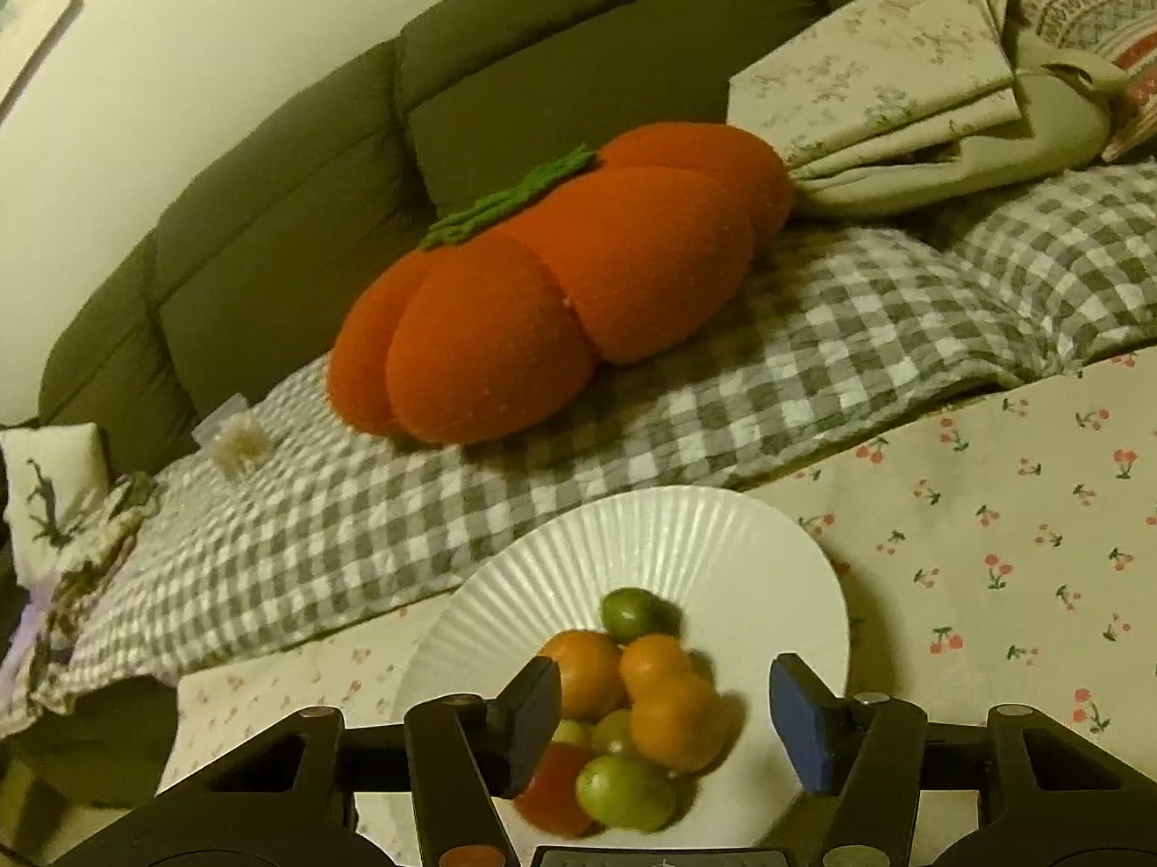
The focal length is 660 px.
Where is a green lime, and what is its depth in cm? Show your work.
Position in the image: (632, 613)
Opposite edges: (602, 619), (673, 606)
Span in pixels = √((673 − 602)² + (619 − 606)²) = 72 px
Actual span ≈ 3.2 cm
Depth = focal length × actual span / span in pixels = 660 × 3.2 / 72 = 29.3 cm
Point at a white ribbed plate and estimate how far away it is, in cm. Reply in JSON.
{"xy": [754, 589], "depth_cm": 27.3}
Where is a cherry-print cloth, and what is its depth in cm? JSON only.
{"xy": [1115, 545], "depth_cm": 23.3}
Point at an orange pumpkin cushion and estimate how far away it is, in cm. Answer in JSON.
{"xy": [487, 351], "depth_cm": 33.9}
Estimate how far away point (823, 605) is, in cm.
23.9
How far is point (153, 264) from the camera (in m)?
0.88
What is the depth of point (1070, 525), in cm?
25.2
